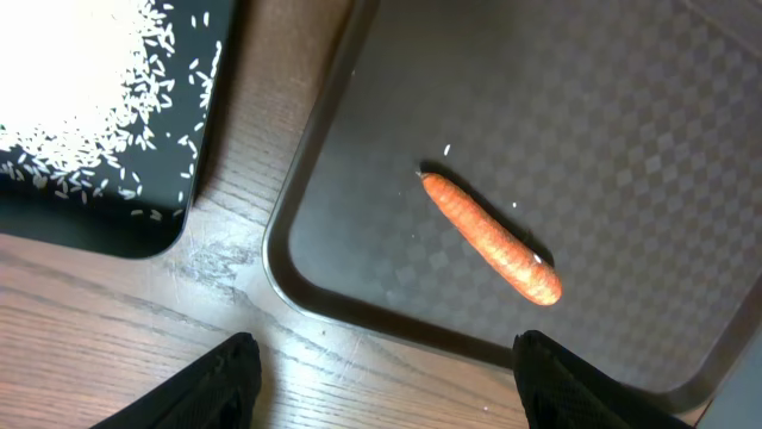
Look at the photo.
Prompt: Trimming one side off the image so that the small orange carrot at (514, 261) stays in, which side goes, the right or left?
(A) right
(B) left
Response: B

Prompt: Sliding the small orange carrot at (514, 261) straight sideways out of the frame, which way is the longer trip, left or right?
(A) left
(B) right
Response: A

